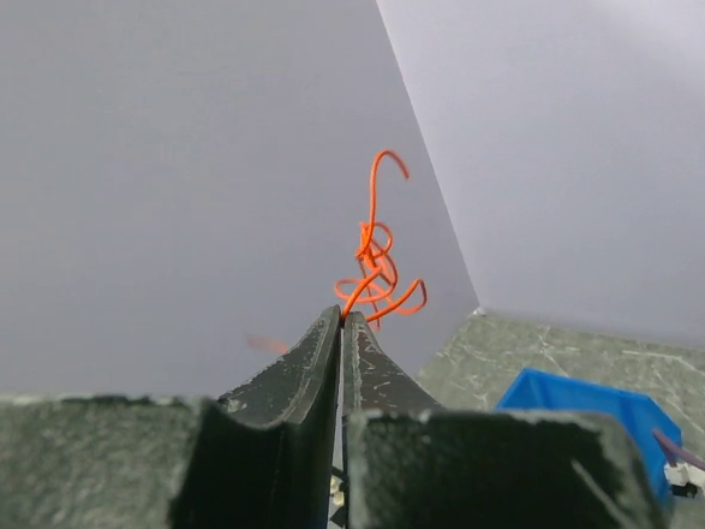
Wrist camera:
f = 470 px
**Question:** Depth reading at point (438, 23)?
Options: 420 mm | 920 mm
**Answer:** 920 mm

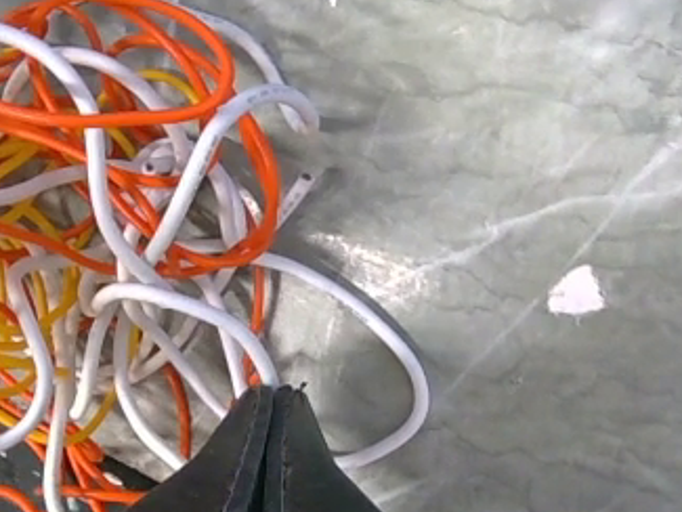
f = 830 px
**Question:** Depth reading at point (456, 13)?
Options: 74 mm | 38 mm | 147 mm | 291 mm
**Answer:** 147 mm

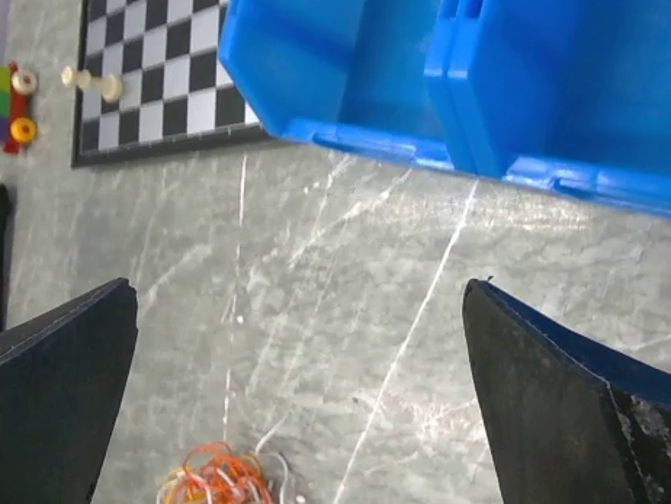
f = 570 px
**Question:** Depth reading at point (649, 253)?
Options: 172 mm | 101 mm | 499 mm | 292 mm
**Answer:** 292 mm

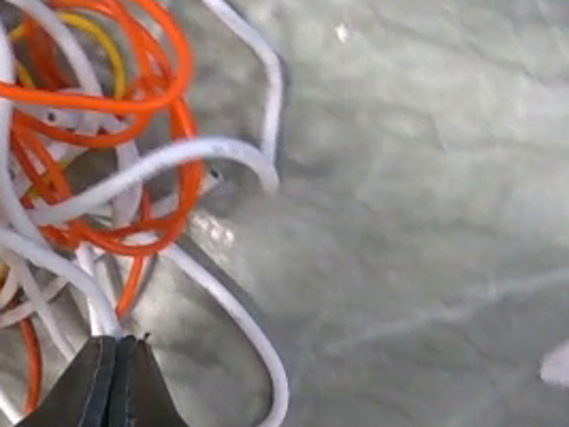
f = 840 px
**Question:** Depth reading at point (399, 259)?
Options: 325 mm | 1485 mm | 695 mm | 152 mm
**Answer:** 152 mm

